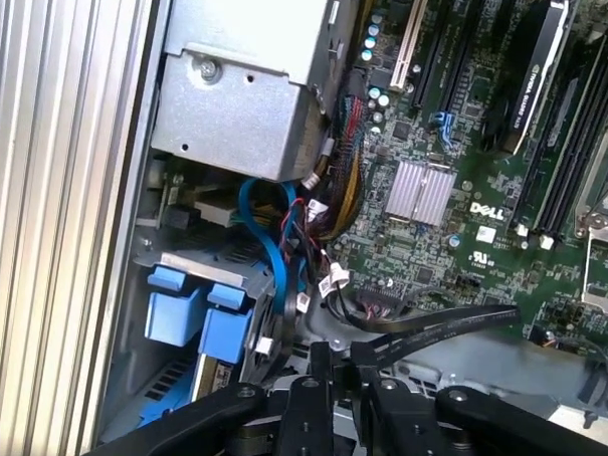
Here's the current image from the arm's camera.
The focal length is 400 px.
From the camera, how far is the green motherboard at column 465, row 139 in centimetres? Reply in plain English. It's roughly 30.2 centimetres from the lens.
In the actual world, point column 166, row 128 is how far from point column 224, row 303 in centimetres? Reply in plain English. They're about 8.7 centimetres apart.
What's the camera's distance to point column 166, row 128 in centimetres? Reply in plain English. Point column 166, row 128 sits about 18.2 centimetres away.
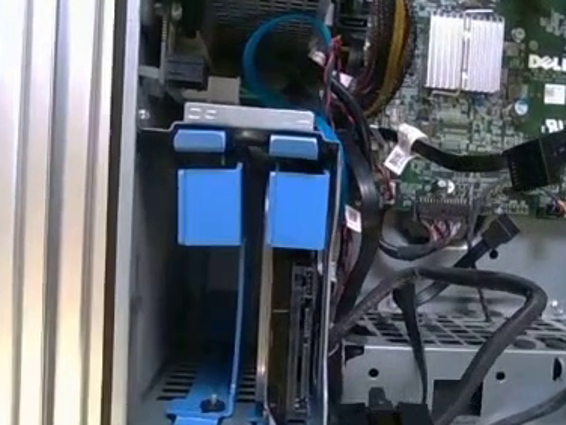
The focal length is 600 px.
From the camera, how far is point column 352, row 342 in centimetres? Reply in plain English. It's roughly 27.0 centimetres from the lens.
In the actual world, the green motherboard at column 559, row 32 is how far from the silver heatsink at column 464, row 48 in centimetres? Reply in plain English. They're about 6.3 centimetres apart.
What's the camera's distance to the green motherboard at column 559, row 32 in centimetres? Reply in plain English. The green motherboard at column 559, row 32 sits about 34.4 centimetres away.
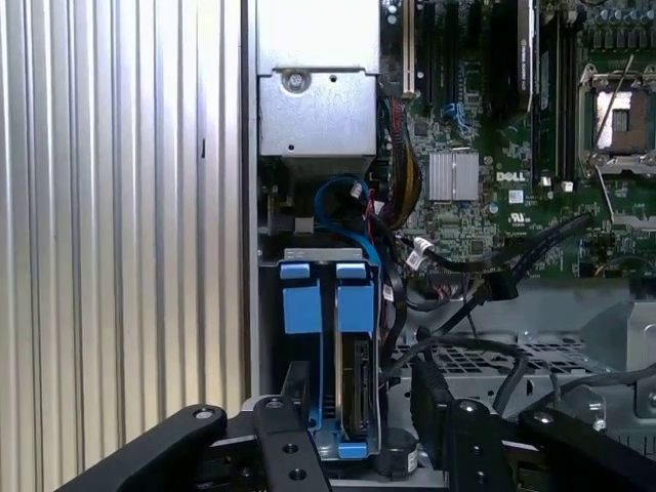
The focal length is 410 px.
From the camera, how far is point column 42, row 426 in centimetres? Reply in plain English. It's roughly 38.4 centimetres from the lens.
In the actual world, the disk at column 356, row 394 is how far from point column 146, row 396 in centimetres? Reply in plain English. They're about 24.7 centimetres apart.
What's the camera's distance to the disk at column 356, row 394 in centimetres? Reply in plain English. The disk at column 356, row 394 sits about 23.7 centimetres away.
